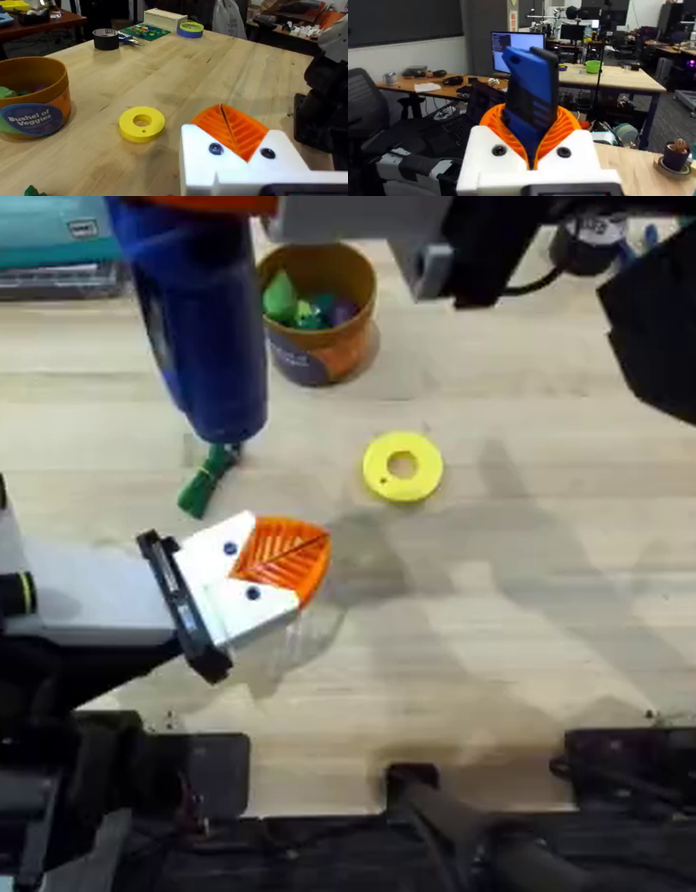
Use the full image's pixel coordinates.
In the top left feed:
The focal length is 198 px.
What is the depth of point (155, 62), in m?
0.64
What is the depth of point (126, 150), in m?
0.35
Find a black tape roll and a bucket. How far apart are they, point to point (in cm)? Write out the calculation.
Black tape roll: pixel (106, 39), depth ≈ 65.6 cm
Bucket: pixel (32, 98), depth ≈ 29.4 cm
Difference in the image plane ≈ 19.6 cm
Depth difference = 65.6 − 29.4 = 36.2 cm
Distance = √(difference in the image plane² + depth difference²) = √(19.6² + 36.2²) = 41.2 cm
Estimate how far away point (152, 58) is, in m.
0.66
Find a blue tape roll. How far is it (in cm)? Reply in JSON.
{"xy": [190, 34], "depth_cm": 85.7}
